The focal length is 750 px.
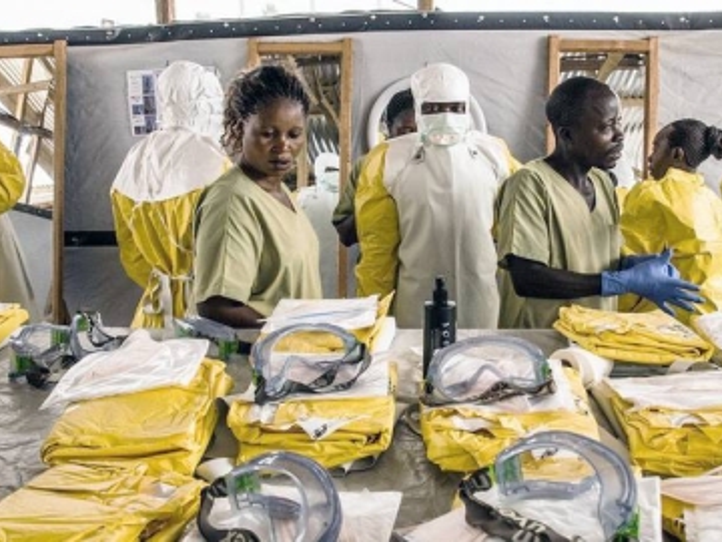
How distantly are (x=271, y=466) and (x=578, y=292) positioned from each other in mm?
1462

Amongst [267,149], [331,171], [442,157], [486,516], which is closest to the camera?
[486,516]

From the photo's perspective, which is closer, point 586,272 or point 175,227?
point 586,272

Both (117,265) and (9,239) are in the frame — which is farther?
(117,265)

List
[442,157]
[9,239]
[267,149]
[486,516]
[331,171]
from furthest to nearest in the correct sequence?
[331,171] → [9,239] → [442,157] → [267,149] → [486,516]

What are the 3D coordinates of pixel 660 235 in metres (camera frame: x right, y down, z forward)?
(0.98, -0.11, 2.39)

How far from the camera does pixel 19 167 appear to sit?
3.25 m

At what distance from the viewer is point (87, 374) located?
5.04ft

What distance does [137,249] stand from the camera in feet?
10.7

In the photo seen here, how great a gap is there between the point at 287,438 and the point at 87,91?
12.1 ft

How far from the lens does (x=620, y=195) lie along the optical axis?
2.54 metres

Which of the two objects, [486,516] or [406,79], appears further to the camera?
[406,79]

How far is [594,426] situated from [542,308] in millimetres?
1111

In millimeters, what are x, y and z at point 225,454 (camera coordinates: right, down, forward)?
(-246, 335, 1391)

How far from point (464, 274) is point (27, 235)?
2.98m

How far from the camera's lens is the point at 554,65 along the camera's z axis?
13.1 feet

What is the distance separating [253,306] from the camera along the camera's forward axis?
6.74ft

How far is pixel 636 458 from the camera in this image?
1211mm

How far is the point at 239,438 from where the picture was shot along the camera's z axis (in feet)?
4.38

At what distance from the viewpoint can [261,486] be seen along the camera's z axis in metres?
1.05

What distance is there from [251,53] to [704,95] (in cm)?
251

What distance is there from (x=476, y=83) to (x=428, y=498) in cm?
325

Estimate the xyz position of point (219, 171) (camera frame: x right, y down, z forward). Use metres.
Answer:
(-0.56, -0.39, 3.02)
